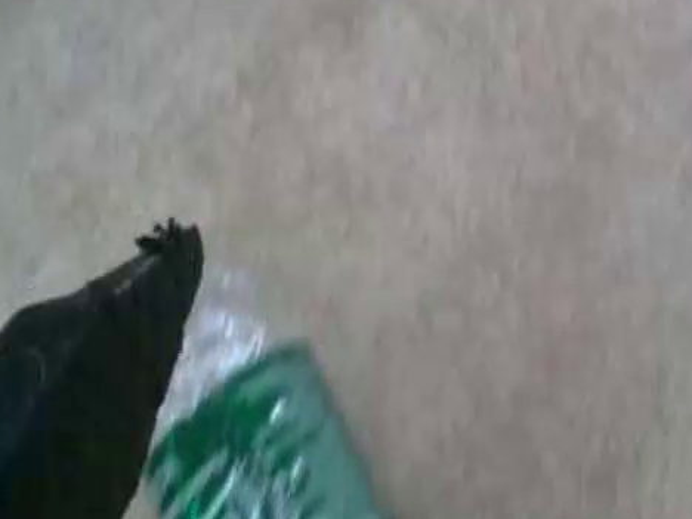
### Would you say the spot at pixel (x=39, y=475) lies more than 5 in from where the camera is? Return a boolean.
false

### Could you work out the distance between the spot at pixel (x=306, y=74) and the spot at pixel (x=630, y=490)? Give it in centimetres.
approx. 20 cm

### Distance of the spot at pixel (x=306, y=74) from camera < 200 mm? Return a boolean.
false

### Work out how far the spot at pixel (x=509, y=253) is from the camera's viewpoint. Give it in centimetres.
approx. 30 cm

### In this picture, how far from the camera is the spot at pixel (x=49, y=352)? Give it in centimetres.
approx. 9 cm

